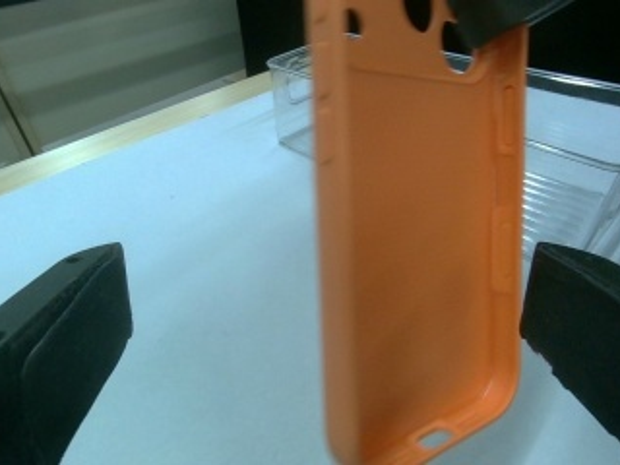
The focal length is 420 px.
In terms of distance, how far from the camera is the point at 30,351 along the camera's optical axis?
0.058 m

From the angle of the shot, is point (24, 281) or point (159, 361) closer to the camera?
point (159, 361)

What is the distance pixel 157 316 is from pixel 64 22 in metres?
1.381

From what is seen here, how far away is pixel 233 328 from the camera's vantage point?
0.746 ft

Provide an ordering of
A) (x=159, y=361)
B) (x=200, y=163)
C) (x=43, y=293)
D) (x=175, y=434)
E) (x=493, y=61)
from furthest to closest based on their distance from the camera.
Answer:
(x=200, y=163), (x=159, y=361), (x=175, y=434), (x=493, y=61), (x=43, y=293)

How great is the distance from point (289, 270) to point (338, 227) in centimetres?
15.7

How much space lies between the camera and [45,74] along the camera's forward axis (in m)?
1.253

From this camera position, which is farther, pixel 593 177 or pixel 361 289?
pixel 593 177

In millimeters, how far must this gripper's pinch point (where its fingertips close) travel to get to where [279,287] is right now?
139

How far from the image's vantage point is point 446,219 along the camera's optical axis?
12.8 cm

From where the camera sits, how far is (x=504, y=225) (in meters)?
0.137

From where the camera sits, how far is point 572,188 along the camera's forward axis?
9.05 inches

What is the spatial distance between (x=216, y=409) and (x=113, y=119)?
1534mm

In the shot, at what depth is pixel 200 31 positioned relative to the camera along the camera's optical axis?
159.2cm

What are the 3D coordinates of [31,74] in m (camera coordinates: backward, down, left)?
(-1.227, -0.485, 0.853)

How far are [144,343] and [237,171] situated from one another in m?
0.174

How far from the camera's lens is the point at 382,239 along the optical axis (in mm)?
117

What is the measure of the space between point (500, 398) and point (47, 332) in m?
0.134

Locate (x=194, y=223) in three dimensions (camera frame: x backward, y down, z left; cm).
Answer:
(-30.0, -0.6, 8.4)

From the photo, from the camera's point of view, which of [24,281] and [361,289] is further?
[24,281]

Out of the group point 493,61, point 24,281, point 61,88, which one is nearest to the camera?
point 493,61

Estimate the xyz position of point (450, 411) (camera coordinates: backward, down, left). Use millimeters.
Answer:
(-133, 56, -43)

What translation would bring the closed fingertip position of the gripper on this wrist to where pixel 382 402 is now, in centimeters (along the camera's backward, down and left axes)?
(-0.4, 3.9, -1.8)

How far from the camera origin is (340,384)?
0.108 m

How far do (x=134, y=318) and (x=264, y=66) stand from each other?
4.429 ft

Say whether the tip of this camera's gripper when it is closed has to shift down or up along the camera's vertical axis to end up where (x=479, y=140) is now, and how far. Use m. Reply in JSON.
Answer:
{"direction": "up", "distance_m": 0.036}

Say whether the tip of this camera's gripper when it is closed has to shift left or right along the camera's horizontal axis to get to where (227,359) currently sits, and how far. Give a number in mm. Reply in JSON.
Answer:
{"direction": "left", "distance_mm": 44}
